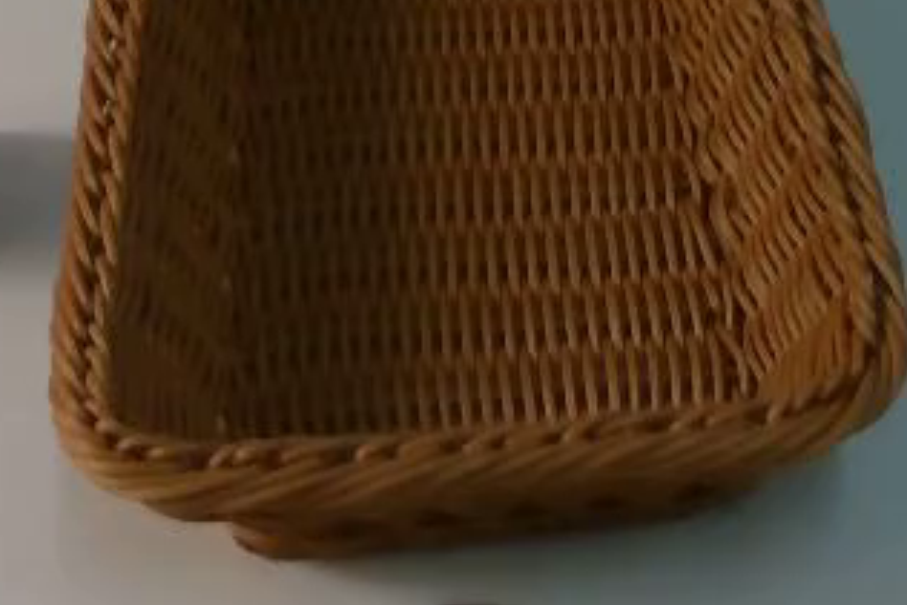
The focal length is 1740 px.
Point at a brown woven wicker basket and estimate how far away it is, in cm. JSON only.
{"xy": [480, 216], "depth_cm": 51.1}
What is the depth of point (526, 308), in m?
0.49
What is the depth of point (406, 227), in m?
0.51
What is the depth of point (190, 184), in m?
0.48
